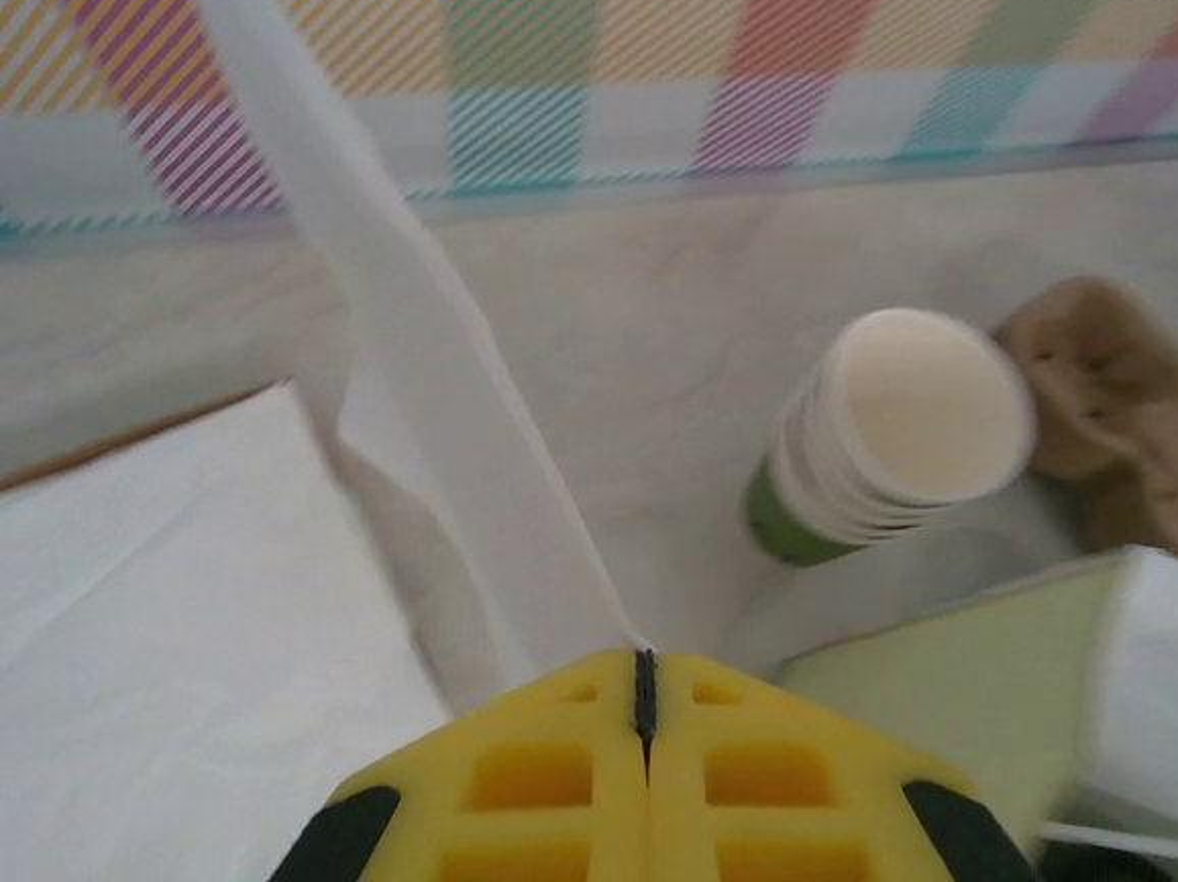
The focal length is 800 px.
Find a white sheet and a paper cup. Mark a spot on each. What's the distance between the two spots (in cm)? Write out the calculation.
White sheet: at (210, 658), depth ≈ 34.0 cm
Paper cup: at (907, 424), depth ≈ 34.6 cm
Offset across the image ≈ 31.6 cm
Depth offset = 34.6 − 34.0 = 0.6 cm
Straight-line distance = √(offset across the image² + depth offset²) = √(31.6² + 0.6²) = 31.6 cm
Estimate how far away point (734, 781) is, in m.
0.069
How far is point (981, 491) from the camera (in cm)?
31.5
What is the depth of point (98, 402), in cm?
43.8
